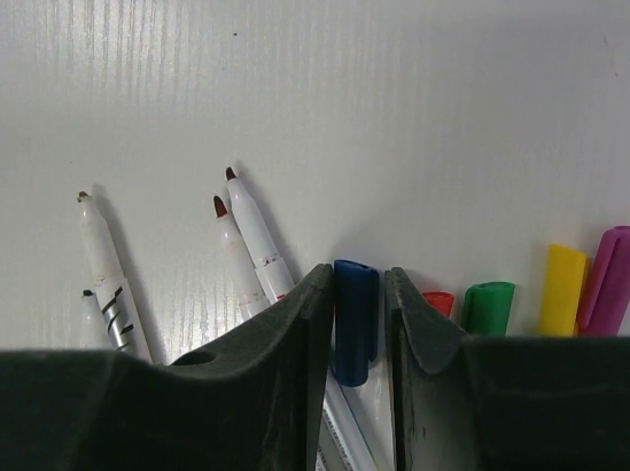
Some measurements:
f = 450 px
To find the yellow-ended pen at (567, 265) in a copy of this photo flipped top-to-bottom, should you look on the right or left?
right
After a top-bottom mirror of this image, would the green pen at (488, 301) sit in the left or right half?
right
